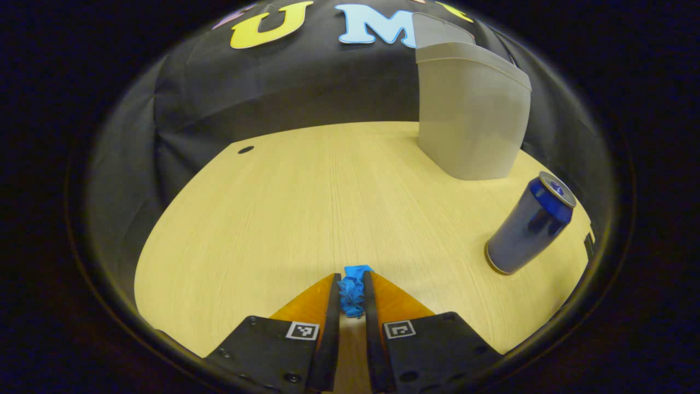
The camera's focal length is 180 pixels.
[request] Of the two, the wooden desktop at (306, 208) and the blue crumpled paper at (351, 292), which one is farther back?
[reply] The wooden desktop.
